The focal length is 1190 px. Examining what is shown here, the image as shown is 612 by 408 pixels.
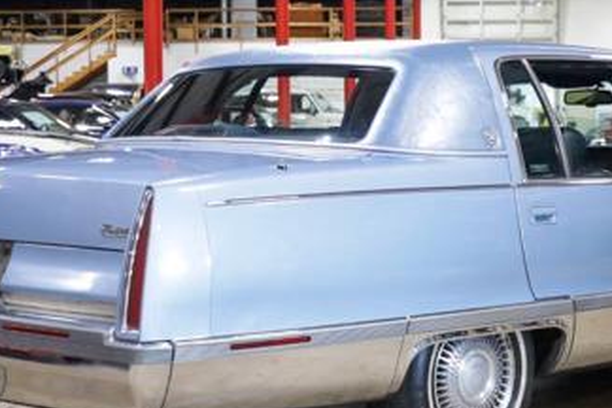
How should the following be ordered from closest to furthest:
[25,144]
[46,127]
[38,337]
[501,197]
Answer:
[38,337], [501,197], [25,144], [46,127]

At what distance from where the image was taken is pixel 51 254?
363cm

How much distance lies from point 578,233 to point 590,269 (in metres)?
0.15

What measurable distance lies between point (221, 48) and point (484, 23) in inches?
328

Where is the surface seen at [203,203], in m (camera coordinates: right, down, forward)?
(-0.30, 0.00, 3.45)

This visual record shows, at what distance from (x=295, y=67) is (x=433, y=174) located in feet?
3.19

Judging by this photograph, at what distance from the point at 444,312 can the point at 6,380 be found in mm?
1415

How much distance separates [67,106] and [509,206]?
630 inches

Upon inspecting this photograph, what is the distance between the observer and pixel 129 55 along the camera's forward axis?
114 feet

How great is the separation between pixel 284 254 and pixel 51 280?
2.28 ft

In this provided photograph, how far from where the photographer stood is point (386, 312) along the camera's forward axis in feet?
12.5

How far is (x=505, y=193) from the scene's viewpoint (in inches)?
166

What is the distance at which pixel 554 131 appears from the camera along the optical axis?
4.61 meters

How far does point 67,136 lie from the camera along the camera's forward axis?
13.4 metres

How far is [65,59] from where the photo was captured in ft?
113

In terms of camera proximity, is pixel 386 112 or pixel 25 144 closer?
pixel 386 112

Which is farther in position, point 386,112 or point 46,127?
point 46,127

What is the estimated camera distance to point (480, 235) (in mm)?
4092

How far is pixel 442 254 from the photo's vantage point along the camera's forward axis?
3.97m

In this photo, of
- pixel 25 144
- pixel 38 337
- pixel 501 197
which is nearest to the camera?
pixel 38 337

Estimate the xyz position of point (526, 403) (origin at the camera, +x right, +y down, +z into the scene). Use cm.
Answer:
(83, 75, 440)

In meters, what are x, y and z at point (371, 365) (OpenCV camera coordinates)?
(0.21, 0.52, 3.80)

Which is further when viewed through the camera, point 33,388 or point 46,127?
point 46,127
